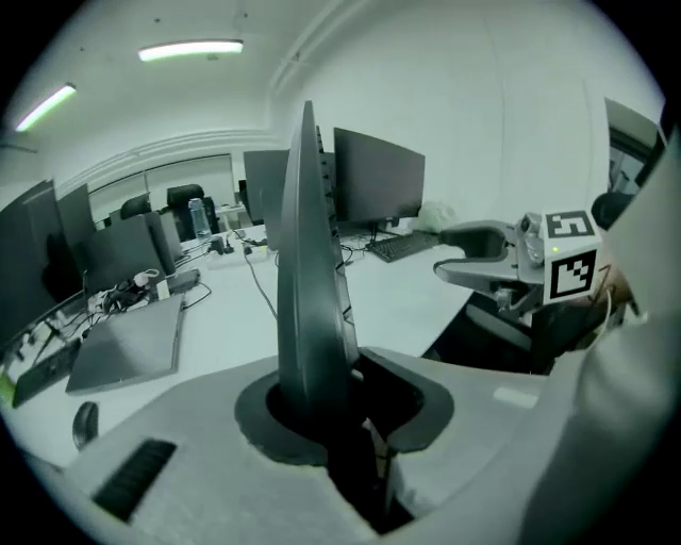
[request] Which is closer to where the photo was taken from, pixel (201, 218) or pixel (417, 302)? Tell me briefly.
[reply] Pretty sure it's pixel (417, 302).
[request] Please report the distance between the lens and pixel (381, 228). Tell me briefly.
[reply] It's about 35.4 inches away.
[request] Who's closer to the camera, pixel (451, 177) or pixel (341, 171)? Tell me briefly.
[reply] Closer: pixel (341, 171)
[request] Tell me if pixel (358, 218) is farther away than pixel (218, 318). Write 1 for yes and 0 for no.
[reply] 1
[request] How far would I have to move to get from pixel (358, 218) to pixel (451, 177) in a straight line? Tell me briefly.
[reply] Roughly 31.3 inches in a straight line.
